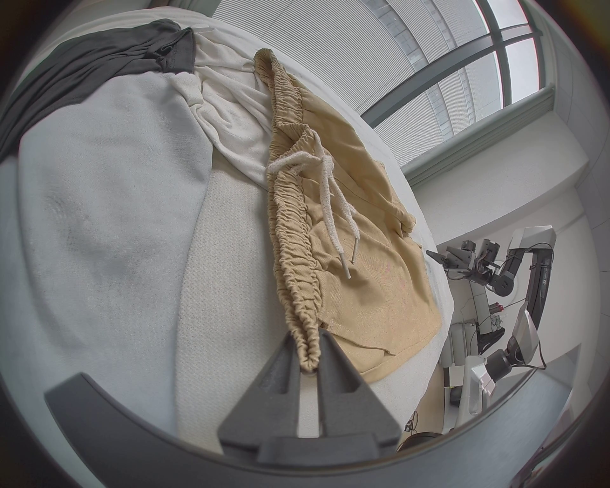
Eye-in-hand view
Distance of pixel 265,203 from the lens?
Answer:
around 13.0 cm
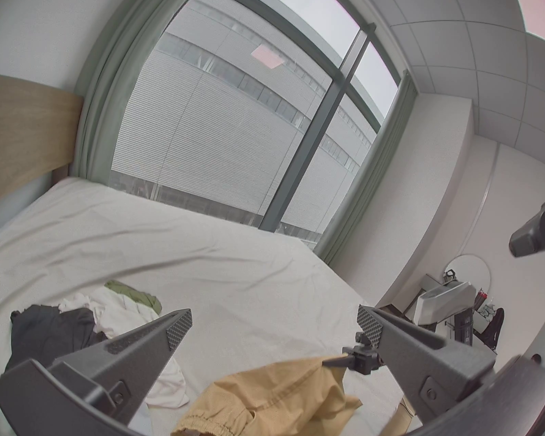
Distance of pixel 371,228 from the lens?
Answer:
around 199.6 cm
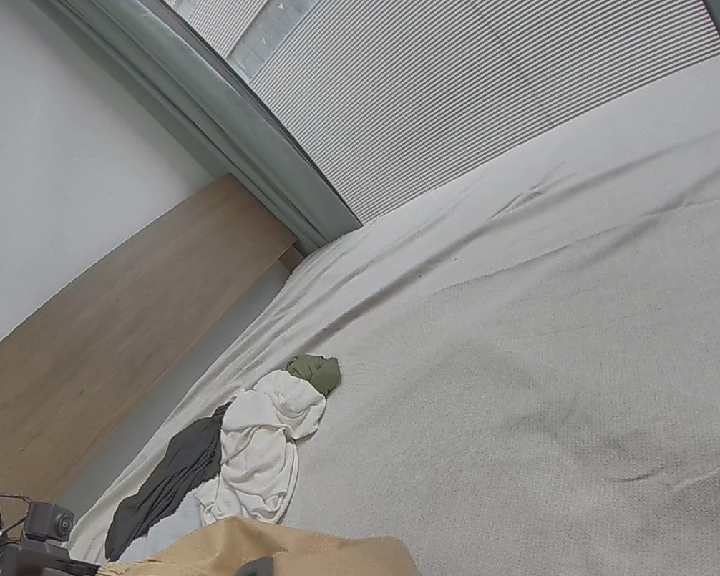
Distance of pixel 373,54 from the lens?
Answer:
around 114.2 cm
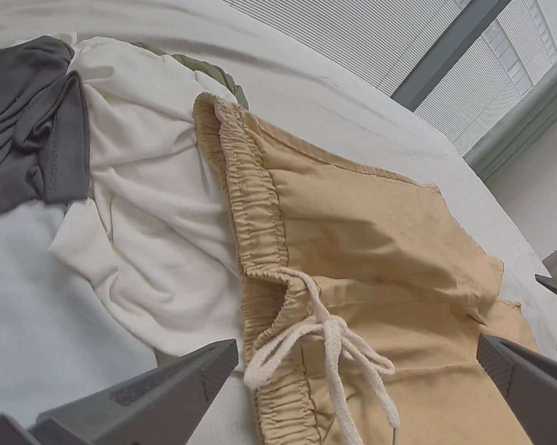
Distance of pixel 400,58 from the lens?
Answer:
around 111.0 cm
